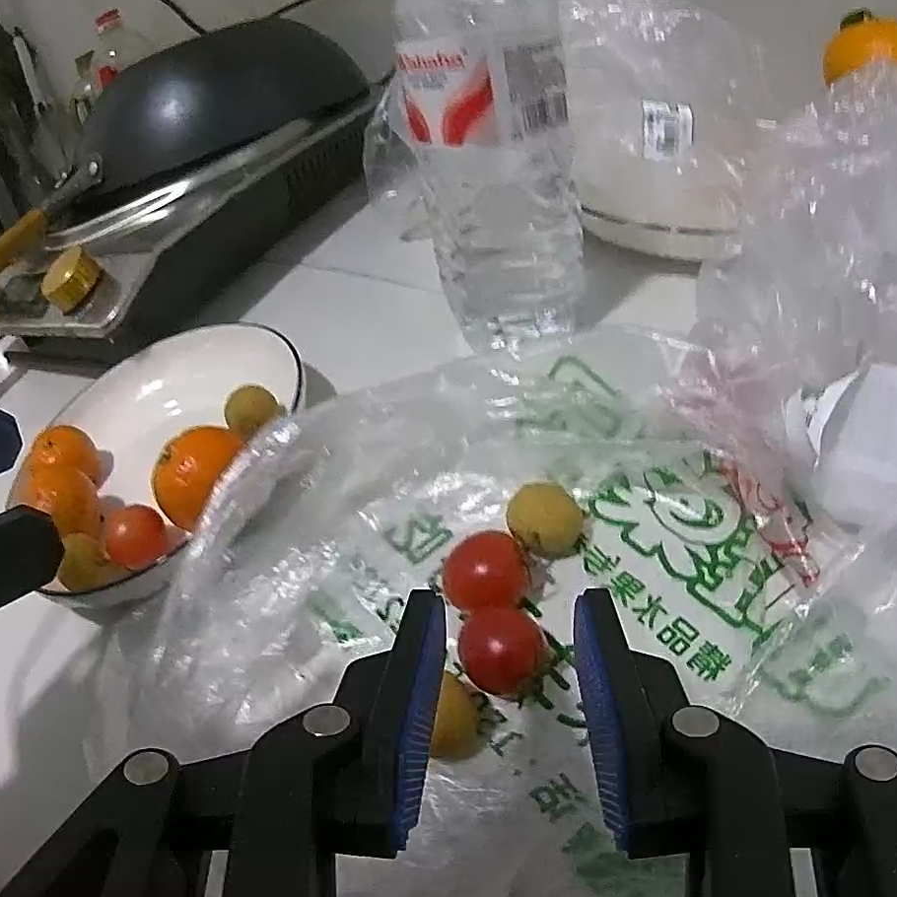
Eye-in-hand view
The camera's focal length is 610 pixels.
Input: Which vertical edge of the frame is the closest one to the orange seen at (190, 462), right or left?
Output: Left.
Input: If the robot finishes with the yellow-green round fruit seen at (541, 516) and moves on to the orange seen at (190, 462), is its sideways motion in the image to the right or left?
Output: Left.
